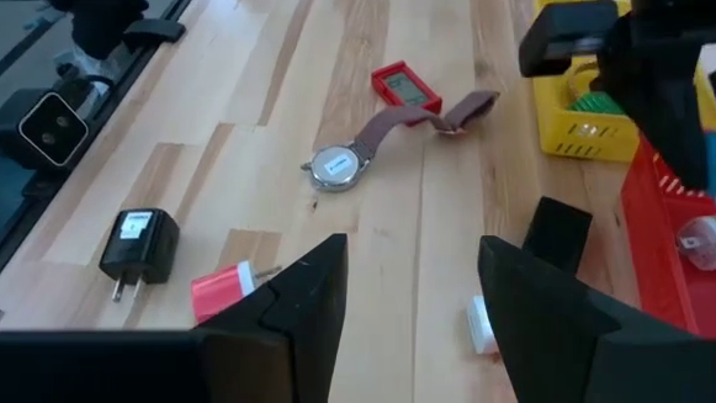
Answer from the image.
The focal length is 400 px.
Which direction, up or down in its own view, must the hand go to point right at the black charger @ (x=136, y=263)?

down

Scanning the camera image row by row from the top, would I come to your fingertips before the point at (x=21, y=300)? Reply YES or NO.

YES

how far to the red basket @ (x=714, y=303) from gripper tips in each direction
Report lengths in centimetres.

right: 19.4 / down: 9.8 / forward: 10.4

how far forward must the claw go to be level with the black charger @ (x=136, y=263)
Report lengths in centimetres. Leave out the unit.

10.6

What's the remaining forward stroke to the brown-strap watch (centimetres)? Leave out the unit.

18.7

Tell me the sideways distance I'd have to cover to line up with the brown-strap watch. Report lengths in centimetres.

left: 4.2

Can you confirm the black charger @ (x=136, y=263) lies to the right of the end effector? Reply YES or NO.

NO

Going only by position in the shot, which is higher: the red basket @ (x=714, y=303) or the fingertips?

the fingertips

